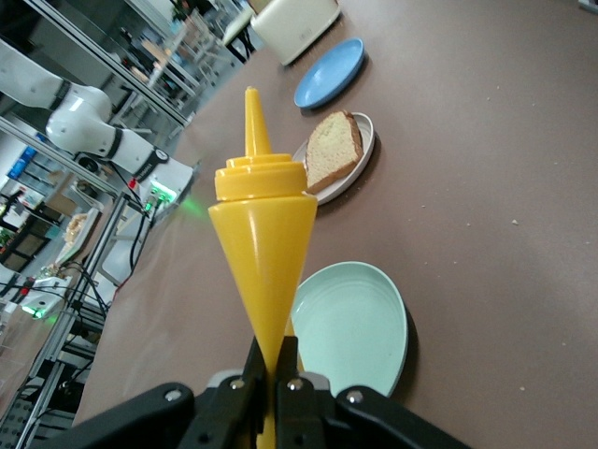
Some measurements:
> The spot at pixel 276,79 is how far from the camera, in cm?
114.3 cm.
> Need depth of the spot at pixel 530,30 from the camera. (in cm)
48.4 cm.
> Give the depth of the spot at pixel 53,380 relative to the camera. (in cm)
136.3 cm.
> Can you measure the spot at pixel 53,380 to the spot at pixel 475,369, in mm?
1589 mm.
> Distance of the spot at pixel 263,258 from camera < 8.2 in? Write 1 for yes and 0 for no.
1
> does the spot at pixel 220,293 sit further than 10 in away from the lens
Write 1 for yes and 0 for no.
1
